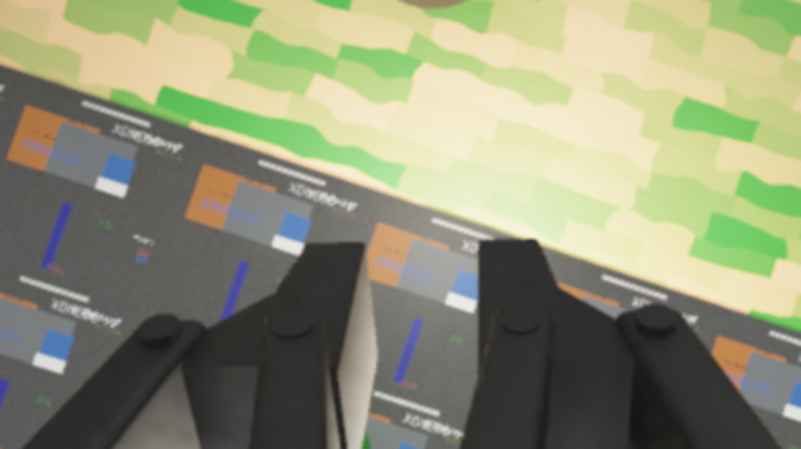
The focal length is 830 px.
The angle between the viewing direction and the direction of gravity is 4 deg.
